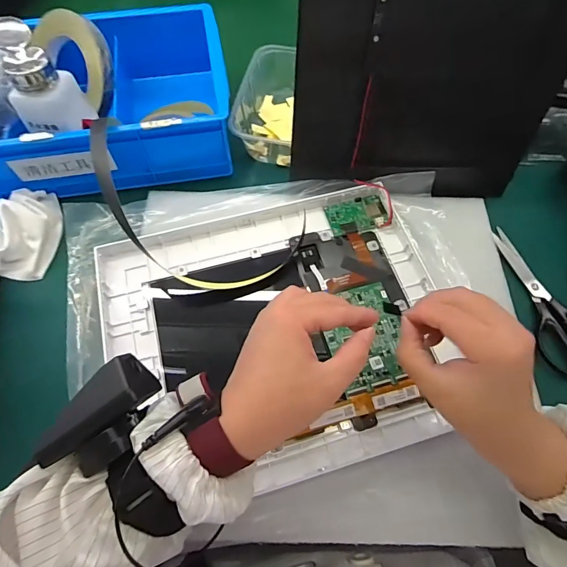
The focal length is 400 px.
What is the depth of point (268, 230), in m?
0.356
